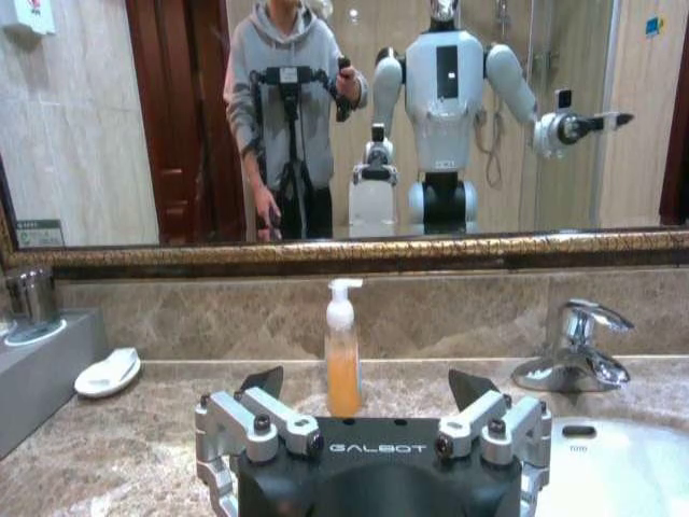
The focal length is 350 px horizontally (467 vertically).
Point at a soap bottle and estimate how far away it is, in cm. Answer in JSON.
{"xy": [340, 339], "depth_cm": 42.6}
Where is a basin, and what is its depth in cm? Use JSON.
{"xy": [614, 467], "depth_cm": 41.5}
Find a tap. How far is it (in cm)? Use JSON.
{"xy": [573, 366], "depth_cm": 42.0}
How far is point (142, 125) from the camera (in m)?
0.910
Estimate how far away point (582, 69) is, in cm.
189.6
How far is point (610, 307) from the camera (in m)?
0.490
